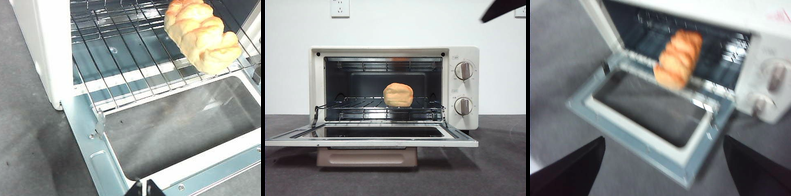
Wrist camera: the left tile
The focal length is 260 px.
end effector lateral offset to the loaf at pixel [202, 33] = 7 centimeters to the right
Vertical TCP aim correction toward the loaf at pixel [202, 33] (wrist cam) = up
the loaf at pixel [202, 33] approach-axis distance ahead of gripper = 22 centimeters
